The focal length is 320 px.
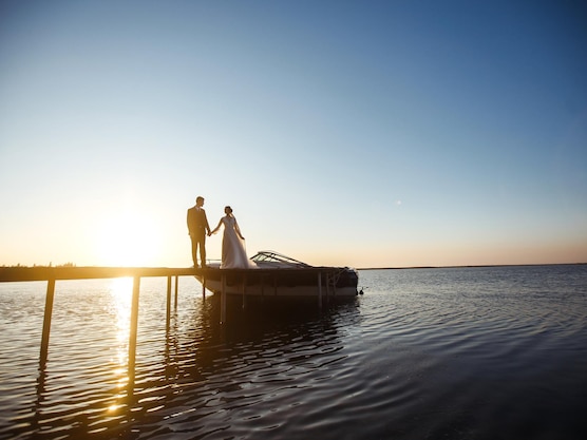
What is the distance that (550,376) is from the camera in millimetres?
7271

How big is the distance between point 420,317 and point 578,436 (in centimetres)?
1352

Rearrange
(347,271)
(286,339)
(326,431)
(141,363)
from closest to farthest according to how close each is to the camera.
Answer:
(326,431), (141,363), (286,339), (347,271)

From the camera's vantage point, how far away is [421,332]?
42.4 ft

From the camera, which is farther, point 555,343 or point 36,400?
point 555,343

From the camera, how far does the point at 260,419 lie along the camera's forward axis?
5.08 meters

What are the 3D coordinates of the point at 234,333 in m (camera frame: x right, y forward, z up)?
(-2.53, 13.74, -4.98)

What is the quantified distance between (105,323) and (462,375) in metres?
17.9

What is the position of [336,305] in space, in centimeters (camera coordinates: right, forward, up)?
(334, 2466, -675)

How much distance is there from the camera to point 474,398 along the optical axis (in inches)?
233

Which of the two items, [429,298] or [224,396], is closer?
[224,396]

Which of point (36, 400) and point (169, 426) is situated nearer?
point (169, 426)

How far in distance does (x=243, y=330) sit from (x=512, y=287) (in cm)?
4131

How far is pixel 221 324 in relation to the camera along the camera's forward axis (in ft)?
54.5

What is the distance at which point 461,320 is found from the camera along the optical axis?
16.2 metres

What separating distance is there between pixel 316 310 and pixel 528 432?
17.2m

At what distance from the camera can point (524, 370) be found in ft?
25.2

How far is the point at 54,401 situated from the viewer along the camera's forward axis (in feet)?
20.1

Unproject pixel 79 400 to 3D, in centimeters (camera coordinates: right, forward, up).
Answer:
(-413, 616, -351)

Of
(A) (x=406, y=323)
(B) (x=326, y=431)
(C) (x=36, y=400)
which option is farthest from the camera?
(A) (x=406, y=323)

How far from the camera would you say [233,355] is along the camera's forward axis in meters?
9.92

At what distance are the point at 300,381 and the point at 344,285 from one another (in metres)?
22.0

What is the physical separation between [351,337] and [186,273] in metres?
7.07
